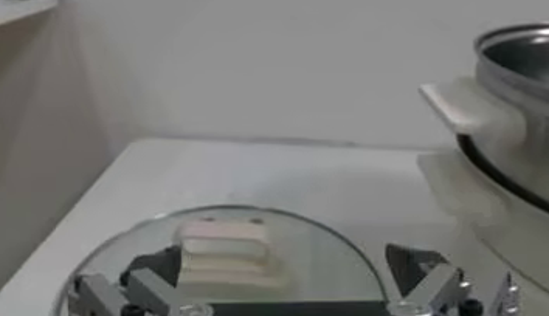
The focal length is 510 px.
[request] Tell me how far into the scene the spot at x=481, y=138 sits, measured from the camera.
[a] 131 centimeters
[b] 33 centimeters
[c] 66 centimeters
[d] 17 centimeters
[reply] [b] 33 centimeters
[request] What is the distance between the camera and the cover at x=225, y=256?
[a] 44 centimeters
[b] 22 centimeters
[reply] [a] 44 centimeters
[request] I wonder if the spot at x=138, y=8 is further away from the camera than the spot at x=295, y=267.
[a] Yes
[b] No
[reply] [a] Yes
